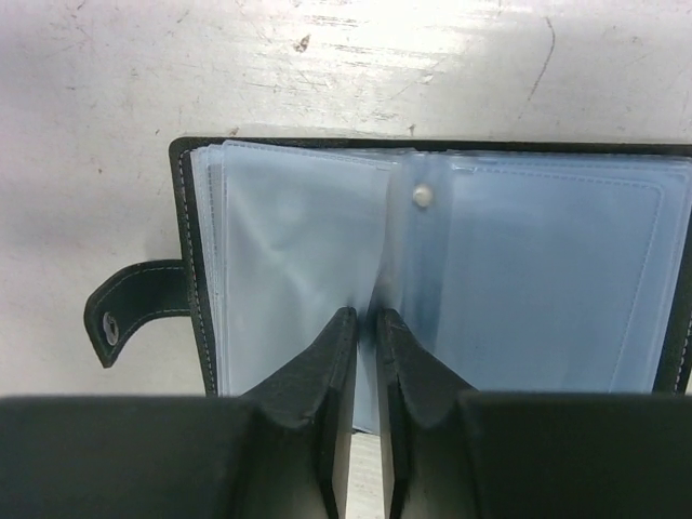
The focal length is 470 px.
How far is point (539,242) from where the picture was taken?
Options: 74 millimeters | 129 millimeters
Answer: 129 millimeters
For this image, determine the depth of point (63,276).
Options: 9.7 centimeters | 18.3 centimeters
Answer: 18.3 centimeters
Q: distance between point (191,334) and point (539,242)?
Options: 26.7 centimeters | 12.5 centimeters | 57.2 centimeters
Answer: 12.5 centimeters
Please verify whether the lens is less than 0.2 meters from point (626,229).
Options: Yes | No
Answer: Yes
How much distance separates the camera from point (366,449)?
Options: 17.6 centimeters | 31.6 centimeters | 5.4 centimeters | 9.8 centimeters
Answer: 17.6 centimeters
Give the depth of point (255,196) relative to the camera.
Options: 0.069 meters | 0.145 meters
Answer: 0.145 meters
